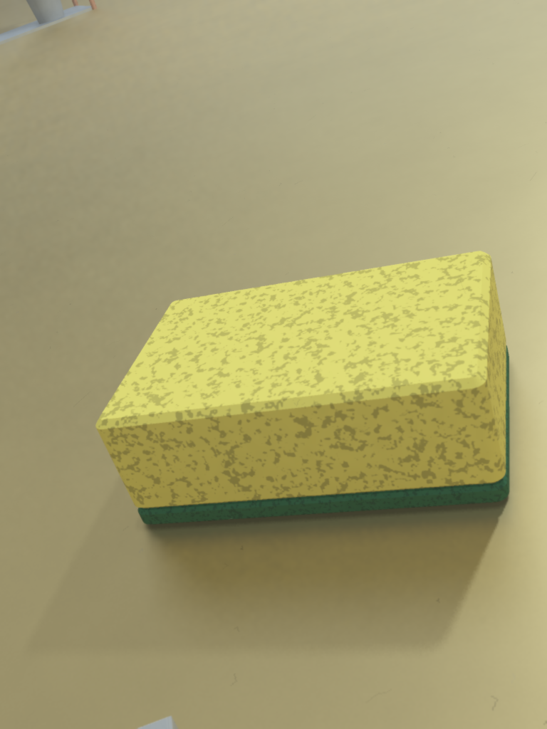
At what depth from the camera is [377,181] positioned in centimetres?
45.7

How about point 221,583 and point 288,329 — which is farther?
point 288,329

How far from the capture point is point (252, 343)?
0.26 metres

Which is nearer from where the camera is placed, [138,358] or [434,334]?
[434,334]

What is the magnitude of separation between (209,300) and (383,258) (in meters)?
0.11

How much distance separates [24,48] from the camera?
1.50 metres

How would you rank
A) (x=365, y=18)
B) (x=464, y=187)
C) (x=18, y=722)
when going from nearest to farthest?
1. (x=18, y=722)
2. (x=464, y=187)
3. (x=365, y=18)

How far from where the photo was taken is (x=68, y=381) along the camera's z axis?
1.198ft

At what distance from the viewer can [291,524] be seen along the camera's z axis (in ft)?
0.81

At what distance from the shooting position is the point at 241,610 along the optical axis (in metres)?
0.22

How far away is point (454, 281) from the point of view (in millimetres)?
254

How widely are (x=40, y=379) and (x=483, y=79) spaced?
1.162ft

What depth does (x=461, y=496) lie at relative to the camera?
0.756 ft

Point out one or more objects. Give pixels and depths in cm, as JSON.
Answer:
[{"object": "sponge", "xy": [320, 397], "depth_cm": 22.4}]

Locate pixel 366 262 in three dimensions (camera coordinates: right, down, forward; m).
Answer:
(0.041, -0.045, 0.378)

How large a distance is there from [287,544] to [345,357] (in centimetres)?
5.5

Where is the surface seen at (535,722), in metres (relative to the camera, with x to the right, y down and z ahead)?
(0.053, 0.073, 0.174)
